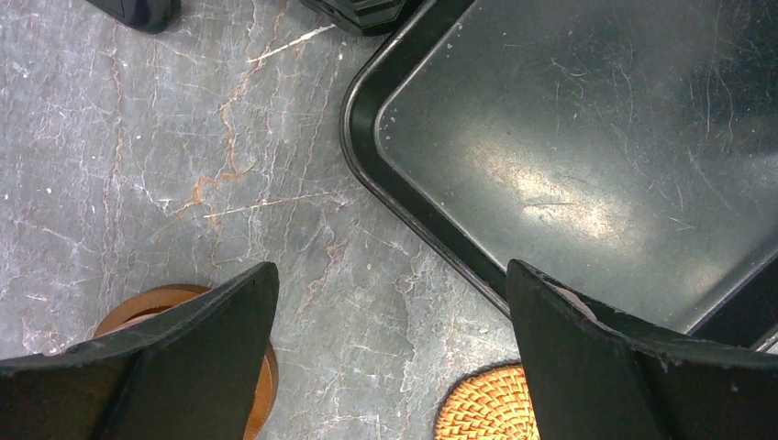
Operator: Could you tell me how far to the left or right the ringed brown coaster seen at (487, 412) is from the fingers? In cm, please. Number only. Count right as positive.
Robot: 5.5
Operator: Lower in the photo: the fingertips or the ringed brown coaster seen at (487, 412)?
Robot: the ringed brown coaster seen at (487, 412)
